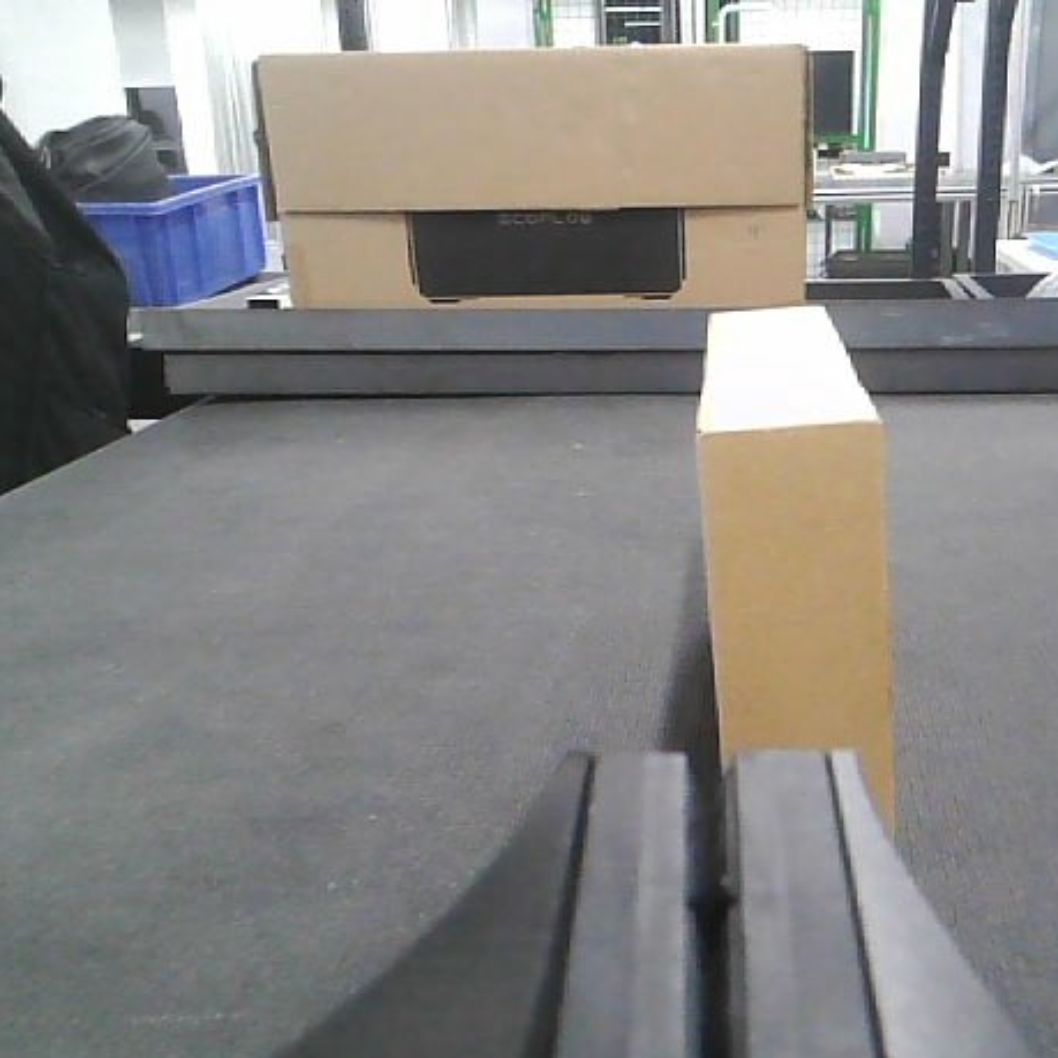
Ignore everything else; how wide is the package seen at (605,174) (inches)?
8.3 in
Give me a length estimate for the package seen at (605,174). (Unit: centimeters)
46.1 cm
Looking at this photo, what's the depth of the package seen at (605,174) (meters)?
0.978 m
